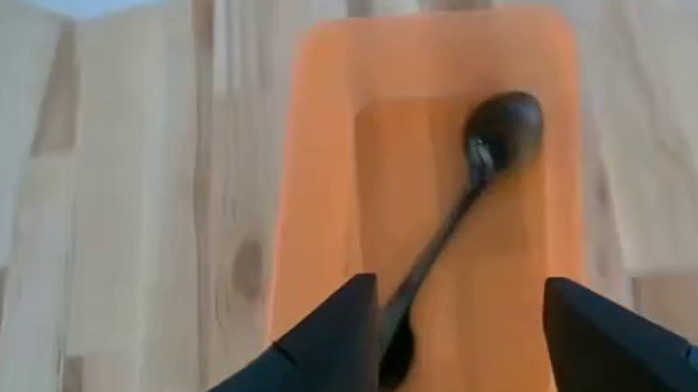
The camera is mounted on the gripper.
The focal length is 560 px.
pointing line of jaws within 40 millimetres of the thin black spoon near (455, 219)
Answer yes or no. No.
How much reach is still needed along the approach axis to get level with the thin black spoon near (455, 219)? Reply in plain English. Something like 173 millimetres.
